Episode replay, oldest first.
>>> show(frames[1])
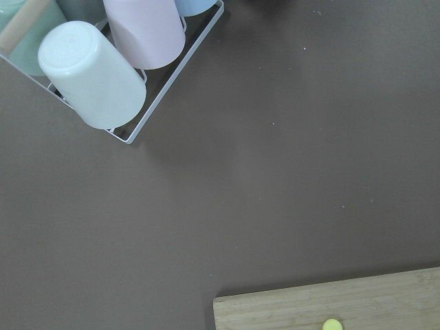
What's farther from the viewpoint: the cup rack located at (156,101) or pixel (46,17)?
the cup rack located at (156,101)
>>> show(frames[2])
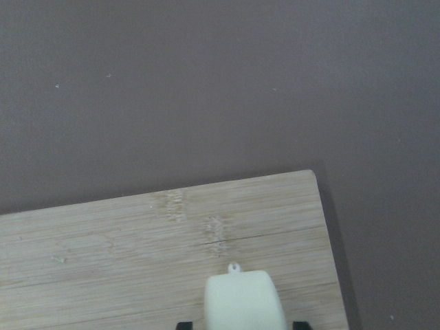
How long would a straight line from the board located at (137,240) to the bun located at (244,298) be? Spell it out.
three inches
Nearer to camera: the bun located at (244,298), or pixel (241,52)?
the bun located at (244,298)
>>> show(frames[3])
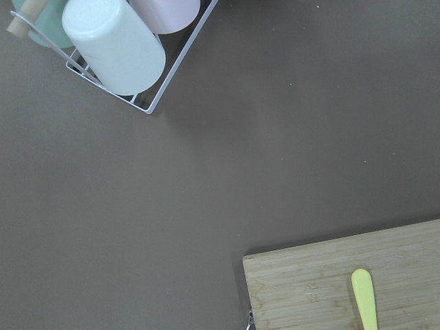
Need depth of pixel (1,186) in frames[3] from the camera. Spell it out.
seventeen inches
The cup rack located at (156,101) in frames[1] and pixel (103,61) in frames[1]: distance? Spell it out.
six inches
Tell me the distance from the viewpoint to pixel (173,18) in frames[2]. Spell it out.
nine inches
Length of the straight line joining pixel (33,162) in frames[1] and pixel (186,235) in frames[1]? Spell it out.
nine inches
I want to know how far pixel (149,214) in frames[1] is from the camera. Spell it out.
sixteen inches
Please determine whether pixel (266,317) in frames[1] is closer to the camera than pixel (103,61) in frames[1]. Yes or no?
no
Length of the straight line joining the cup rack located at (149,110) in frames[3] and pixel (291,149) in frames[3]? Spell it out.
seven inches
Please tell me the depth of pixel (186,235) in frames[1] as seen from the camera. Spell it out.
sixteen inches
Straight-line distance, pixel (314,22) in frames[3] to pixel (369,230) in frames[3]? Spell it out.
eleven inches
